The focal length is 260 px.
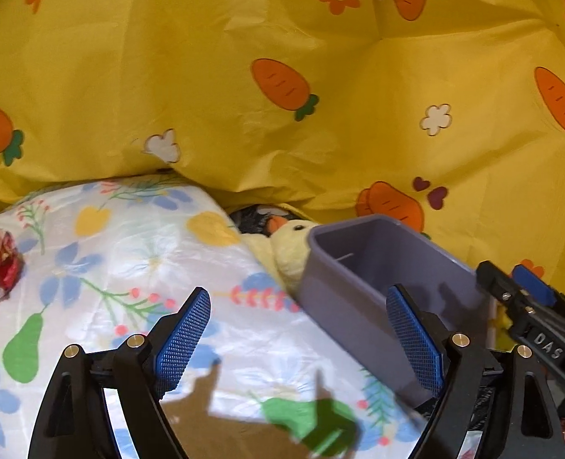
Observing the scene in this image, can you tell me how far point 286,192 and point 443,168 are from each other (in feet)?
1.11

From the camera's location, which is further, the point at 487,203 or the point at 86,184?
the point at 487,203

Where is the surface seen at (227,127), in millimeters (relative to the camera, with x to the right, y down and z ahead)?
(-102, -182, 422)

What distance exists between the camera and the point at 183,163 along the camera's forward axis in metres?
0.37

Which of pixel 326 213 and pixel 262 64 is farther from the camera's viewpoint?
pixel 326 213

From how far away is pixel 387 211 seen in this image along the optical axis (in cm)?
50.4

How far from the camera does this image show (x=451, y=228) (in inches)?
16.47

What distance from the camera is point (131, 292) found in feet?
0.75

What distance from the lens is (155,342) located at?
0.07m

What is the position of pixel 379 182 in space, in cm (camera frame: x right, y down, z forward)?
(19.4, -9.5, 47.6)

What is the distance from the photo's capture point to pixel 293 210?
0.58m

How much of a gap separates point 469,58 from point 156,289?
0.60m

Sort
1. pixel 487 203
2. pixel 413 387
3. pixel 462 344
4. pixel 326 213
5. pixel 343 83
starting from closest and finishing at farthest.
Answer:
pixel 462 344
pixel 413 387
pixel 487 203
pixel 343 83
pixel 326 213

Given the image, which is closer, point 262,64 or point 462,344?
point 462,344

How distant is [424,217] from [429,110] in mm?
217

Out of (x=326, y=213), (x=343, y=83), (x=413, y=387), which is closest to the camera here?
(x=413, y=387)

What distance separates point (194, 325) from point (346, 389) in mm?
180

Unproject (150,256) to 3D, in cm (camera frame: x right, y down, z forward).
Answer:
(-15.7, 3.2, 26.9)

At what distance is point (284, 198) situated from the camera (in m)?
0.57

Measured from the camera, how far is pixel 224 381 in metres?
0.19

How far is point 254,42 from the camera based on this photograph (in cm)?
35.0

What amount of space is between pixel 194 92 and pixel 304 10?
9.81 inches

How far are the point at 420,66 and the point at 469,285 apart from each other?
0.42 meters
